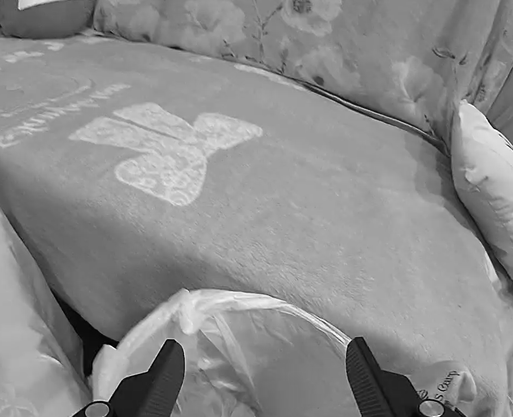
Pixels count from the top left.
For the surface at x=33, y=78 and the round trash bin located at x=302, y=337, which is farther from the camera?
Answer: The surface at x=33, y=78, it's more distant.
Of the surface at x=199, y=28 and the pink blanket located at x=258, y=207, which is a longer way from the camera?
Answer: The surface at x=199, y=28 is the farther one.
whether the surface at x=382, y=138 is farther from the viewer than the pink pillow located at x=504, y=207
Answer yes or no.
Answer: yes
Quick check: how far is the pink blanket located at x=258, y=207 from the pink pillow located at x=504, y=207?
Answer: approx 43.5 centimetres
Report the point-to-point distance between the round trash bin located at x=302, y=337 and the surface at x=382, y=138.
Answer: Roughly 53.5 centimetres in a straight line.
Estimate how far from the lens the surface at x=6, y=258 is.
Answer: It's about 28.4 centimetres away.
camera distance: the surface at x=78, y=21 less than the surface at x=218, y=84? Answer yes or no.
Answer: no
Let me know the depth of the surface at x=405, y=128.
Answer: 81.4 centimetres from the camera.
